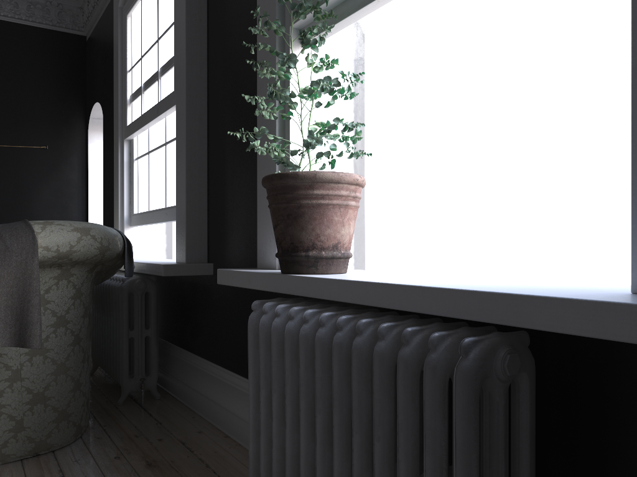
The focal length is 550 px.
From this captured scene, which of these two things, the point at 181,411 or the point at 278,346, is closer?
the point at 278,346

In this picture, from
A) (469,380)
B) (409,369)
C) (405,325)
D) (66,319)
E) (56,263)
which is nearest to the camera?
(469,380)

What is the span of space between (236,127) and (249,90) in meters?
0.23

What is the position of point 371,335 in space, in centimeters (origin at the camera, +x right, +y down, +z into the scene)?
(14, 22, 141)

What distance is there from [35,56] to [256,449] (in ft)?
19.8

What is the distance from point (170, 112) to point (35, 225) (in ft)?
4.73

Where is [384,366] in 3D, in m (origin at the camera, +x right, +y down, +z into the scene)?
(0.16, 0.28, 1.32)

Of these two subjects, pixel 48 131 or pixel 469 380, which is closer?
pixel 469 380

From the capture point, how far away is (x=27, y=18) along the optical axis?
6194 millimetres

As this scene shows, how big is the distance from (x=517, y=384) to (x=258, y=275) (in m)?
1.10

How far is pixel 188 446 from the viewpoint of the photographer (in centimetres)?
278

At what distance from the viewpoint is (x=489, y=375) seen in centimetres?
113

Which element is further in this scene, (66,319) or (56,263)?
(66,319)

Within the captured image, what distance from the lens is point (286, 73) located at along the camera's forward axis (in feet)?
6.42

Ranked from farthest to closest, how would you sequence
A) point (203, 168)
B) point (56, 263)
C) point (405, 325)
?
point (203, 168), point (56, 263), point (405, 325)

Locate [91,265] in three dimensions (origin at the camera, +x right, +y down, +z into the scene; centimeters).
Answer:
(-119, 8, 289)

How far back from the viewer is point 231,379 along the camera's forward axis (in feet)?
9.70

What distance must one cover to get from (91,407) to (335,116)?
7.86 ft

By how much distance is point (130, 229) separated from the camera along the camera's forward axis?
460 centimetres

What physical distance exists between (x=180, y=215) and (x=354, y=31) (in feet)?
4.85

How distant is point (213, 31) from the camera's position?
321 cm

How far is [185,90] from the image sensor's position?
10.5 ft

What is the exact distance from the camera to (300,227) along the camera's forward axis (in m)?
1.84
